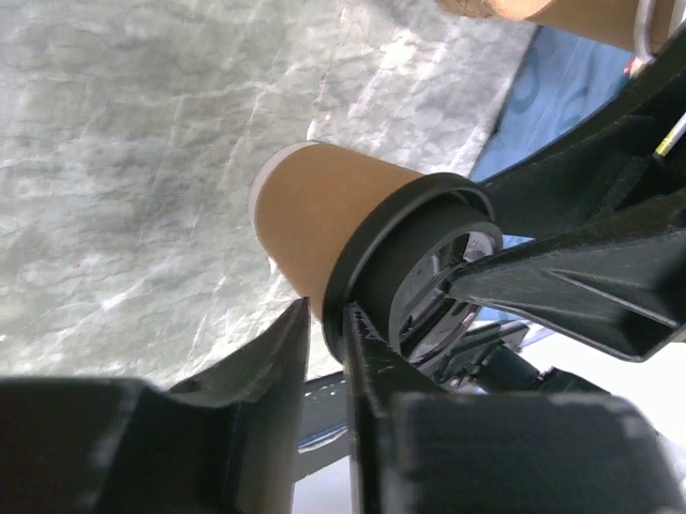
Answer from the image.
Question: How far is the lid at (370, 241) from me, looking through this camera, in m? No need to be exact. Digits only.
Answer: 0.13

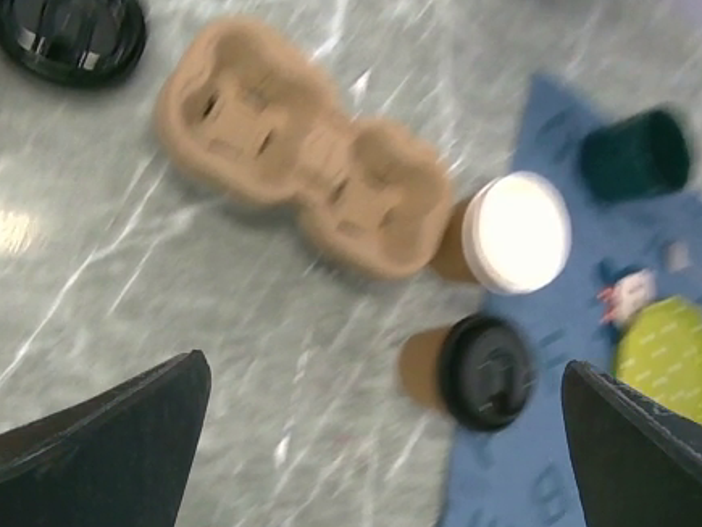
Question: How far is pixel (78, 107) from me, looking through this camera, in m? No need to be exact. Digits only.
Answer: 0.43

